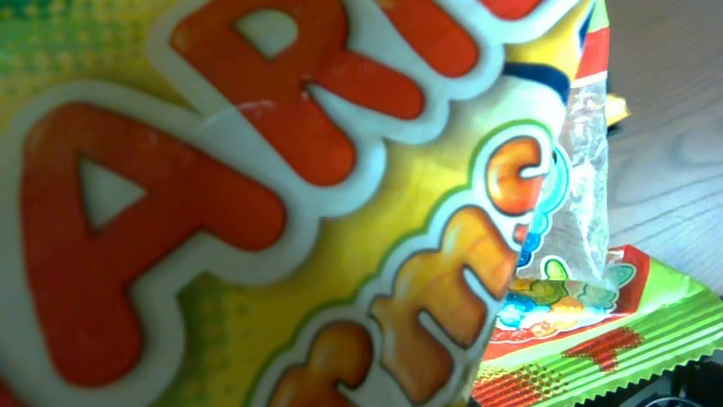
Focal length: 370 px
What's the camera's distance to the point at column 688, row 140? The point at column 688, row 140 is at a depth of 38.2 centimeters.
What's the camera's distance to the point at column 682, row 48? The point at column 682, row 48 is at a depth of 37.1 centimeters.
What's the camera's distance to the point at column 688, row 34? The point at column 688, row 34 is at a depth of 37.2 centimeters.
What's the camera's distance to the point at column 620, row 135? The point at column 620, row 135 is at a depth of 35.3 centimeters.
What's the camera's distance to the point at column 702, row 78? The point at column 702, row 78 is at a depth of 38.2 centimeters.
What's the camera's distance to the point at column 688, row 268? The point at column 688, row 268 is at a depth of 39.3 centimeters.
